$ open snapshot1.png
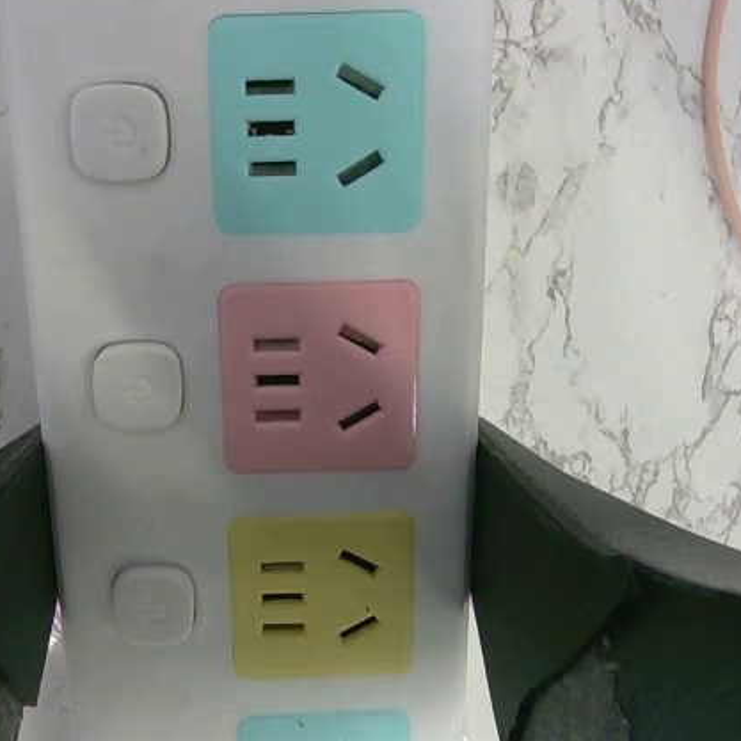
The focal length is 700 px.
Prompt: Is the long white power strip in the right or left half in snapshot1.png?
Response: left

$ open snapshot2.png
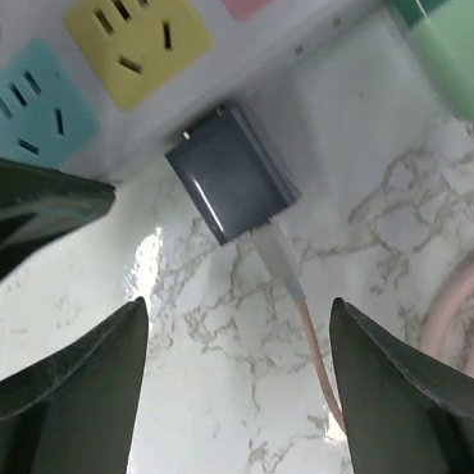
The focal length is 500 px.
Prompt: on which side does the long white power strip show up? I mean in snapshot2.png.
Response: left

